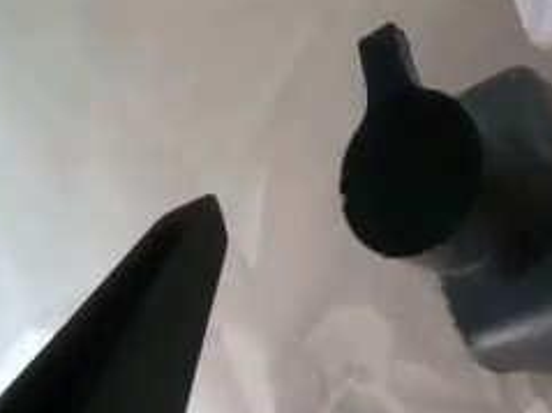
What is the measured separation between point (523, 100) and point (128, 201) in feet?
0.440

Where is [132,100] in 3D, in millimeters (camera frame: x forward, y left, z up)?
(262, 43, 33)

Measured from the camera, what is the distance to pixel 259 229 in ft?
0.914

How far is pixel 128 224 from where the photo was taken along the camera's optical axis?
0.799 ft

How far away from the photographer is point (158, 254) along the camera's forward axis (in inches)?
4.32

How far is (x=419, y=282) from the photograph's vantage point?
270 mm

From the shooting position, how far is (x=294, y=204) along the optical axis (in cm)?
28.7

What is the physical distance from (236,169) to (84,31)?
63 mm

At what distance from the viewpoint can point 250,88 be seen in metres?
0.281

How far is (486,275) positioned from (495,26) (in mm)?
141

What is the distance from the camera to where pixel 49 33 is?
0.842 ft

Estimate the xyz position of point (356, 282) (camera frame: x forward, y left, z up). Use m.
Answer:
(0.282, -0.031, -0.028)

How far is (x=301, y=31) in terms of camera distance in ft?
0.923

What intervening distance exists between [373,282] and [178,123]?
87 millimetres

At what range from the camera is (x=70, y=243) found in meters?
0.233

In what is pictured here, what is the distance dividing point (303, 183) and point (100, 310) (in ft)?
0.630

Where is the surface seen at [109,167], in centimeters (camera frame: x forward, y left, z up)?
(24.9, 4.8, 1.1)
